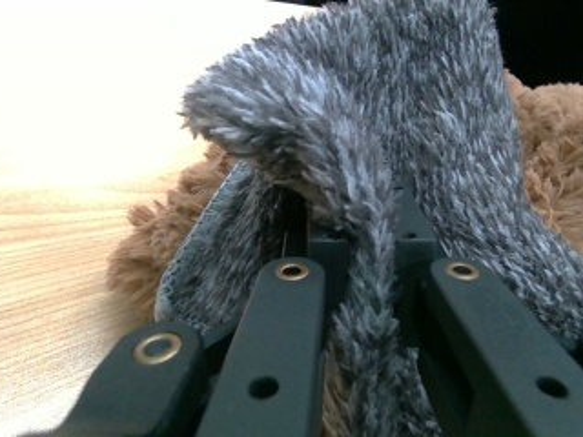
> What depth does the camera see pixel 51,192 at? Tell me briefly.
I'd estimate 8.2 inches.
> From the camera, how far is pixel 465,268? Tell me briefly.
Roughly 2.9 inches from the viewpoint.
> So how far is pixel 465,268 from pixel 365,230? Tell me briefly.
I'd say 0.9 inches.
